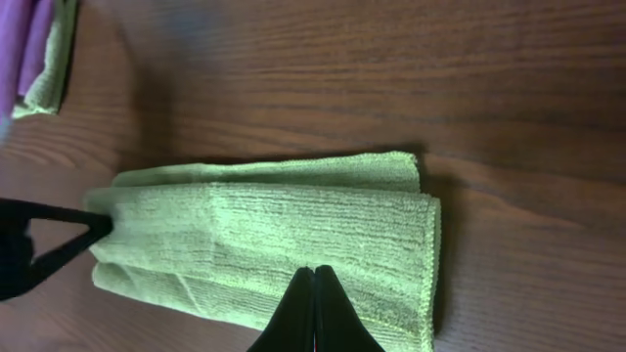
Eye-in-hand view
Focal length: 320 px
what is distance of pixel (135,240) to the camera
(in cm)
About 26.2 centimetres.
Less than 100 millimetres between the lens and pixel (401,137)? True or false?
False.
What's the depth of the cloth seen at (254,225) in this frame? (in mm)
About 210 millimetres.
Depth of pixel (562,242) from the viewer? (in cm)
About 15.1 centimetres.
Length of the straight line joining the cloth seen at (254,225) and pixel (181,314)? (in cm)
About 12.3 centimetres.
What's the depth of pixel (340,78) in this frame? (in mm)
About 211 millimetres.
